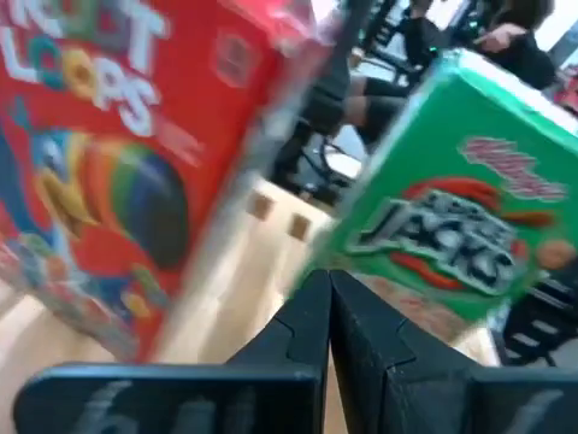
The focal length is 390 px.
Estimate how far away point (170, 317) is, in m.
0.115
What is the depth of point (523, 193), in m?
0.127
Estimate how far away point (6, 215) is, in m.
0.117
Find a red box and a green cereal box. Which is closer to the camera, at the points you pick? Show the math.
Red box: pixel (116, 92), depth ≈ 8.3 cm
Green cereal box: pixel (493, 188), depth ≈ 12.8 cm
Comparison: 8.3 < 12.8
Answer: red box
